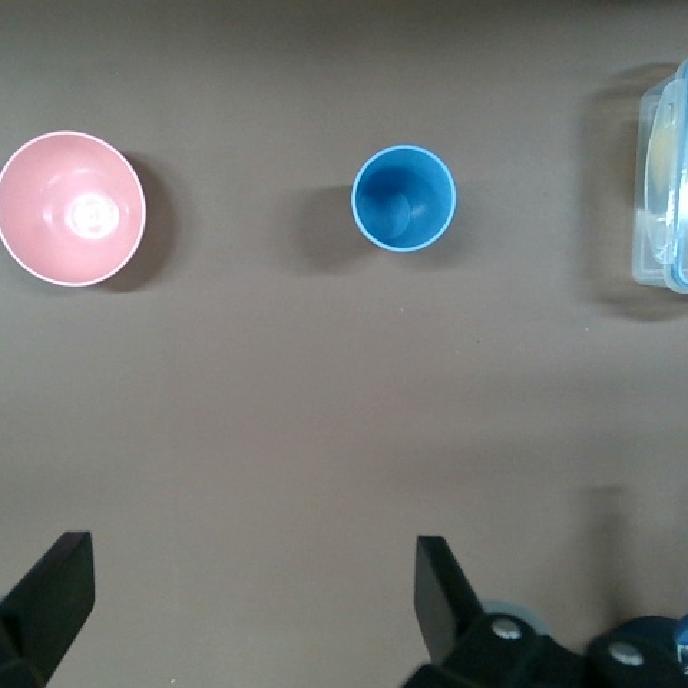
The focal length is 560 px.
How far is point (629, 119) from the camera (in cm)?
53.4
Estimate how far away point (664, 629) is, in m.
0.563
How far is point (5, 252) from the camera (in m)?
0.550
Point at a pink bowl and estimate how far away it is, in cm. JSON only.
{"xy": [70, 201], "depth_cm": 52.9}
